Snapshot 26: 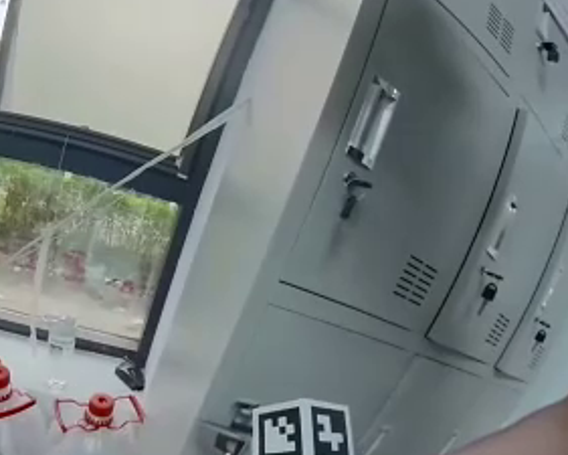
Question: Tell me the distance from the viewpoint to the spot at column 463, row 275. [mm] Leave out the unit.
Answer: 490

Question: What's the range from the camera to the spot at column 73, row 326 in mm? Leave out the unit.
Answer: 688

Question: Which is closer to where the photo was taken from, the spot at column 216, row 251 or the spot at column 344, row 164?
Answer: spot at column 344, row 164

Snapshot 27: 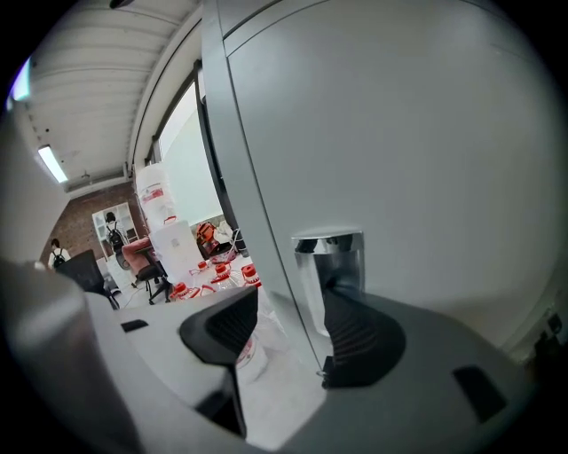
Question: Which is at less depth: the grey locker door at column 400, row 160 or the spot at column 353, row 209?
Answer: grey locker door at column 400, row 160

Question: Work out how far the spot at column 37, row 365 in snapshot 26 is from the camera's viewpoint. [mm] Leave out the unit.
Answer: 682

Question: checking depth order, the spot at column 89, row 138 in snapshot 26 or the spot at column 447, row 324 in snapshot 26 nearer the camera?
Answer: spot at column 447, row 324 in snapshot 26

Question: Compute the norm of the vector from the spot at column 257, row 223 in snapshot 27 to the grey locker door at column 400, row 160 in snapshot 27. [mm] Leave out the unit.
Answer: 92

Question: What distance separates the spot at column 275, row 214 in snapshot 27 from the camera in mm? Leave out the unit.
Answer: 87

